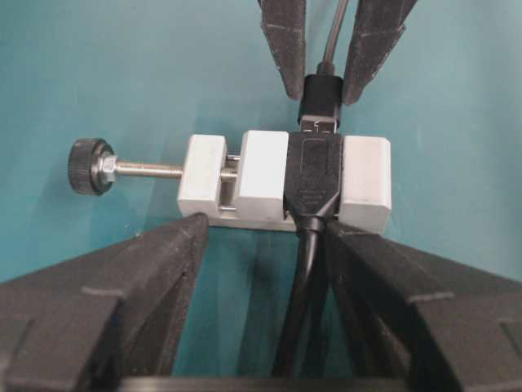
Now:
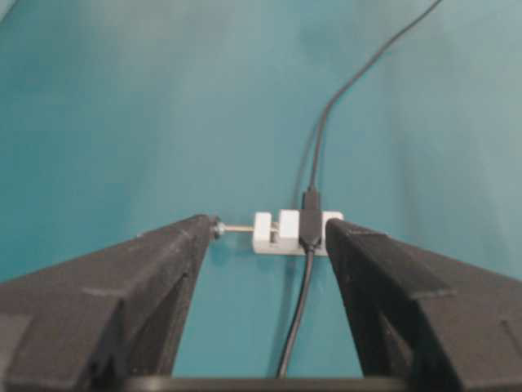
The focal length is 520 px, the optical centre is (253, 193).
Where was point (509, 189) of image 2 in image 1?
out of view
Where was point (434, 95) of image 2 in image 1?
out of view
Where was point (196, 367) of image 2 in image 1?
out of view
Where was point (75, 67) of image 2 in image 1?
out of view
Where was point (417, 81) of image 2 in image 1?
out of view
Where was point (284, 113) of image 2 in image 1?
out of view
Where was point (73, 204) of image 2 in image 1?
out of view
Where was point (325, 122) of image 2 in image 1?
out of view
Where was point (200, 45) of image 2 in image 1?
out of view
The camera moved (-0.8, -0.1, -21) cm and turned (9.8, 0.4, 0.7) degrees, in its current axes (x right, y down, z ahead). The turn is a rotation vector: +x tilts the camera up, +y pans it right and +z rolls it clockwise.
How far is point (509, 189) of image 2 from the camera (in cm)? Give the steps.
Match in image 1: out of view, so can't triangulate
Depth by eye: about 38.6 cm
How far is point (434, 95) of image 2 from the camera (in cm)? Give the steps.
Match in image 1: out of view, so can't triangulate
Depth by eye: about 45.4 cm
